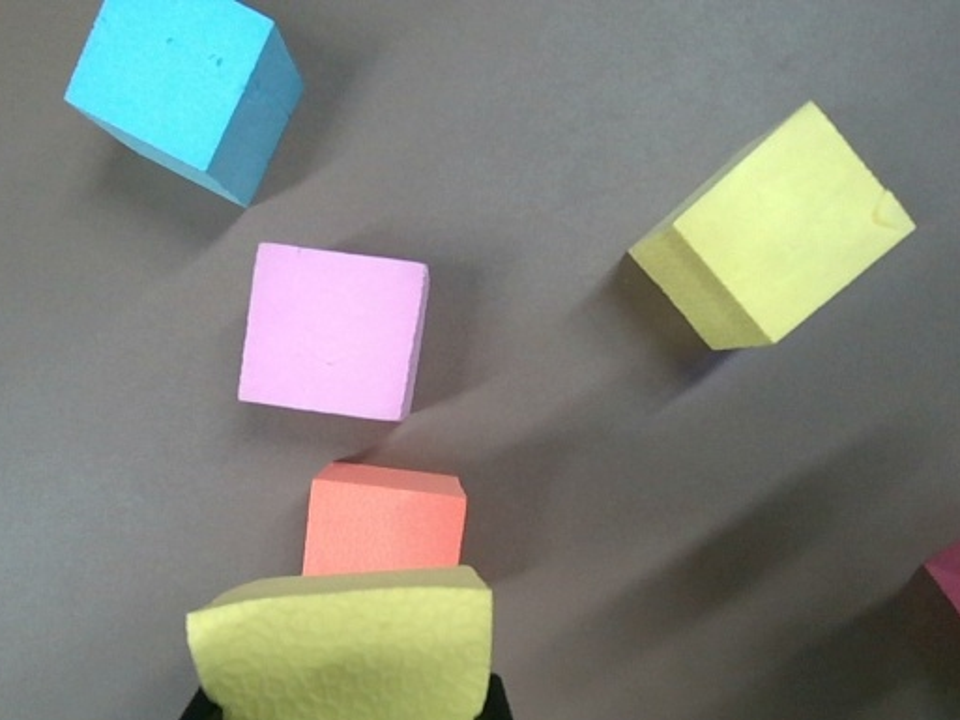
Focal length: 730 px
Moving a pointer leftward across the image, is the yellow block at (794, 219) reached after the pale pink block at (332, 345)? no
Shifting my gaze from the yellow block at (794, 219) to the pale pink block at (332, 345) in this shot, do my eyes move left or right? left
